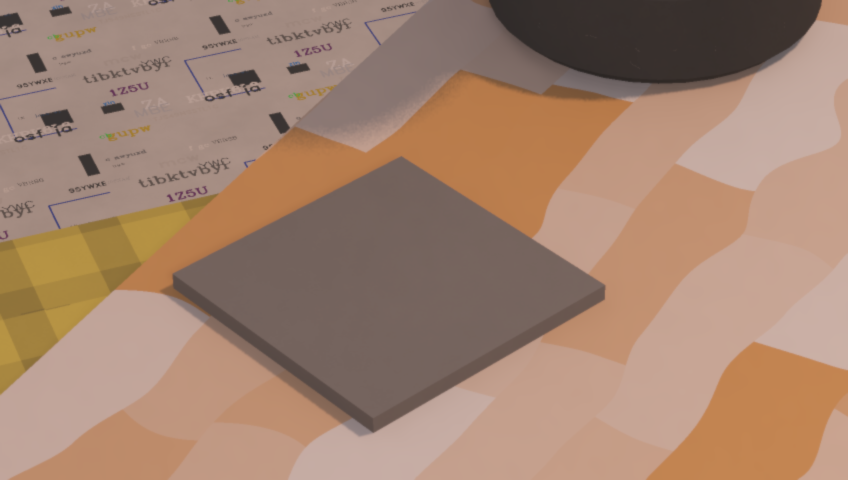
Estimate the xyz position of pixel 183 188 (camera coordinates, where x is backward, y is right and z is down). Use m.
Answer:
(-2.266, -0.185, -0.040)

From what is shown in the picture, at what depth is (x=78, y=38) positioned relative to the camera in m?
2.441

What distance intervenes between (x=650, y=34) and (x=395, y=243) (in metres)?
0.111

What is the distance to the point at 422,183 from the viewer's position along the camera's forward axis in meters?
0.820

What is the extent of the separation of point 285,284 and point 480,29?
0.474 feet

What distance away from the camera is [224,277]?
786mm

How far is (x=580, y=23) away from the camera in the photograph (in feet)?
2.820

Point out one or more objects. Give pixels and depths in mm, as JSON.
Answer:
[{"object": "tile", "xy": [388, 291], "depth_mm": 780}]

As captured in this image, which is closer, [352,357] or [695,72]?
[352,357]

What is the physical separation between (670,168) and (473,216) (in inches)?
2.50

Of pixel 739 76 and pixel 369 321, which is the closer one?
pixel 369 321

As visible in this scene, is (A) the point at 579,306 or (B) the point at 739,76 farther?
(B) the point at 739,76

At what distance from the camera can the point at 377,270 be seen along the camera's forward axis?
2.585 ft

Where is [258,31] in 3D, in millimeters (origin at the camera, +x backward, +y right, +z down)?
(-2447, -138, -173)

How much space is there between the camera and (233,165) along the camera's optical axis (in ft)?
7.514

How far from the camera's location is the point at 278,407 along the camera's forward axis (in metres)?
0.750

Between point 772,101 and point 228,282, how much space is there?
0.180 metres

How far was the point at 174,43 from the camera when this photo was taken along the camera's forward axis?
2.433 meters
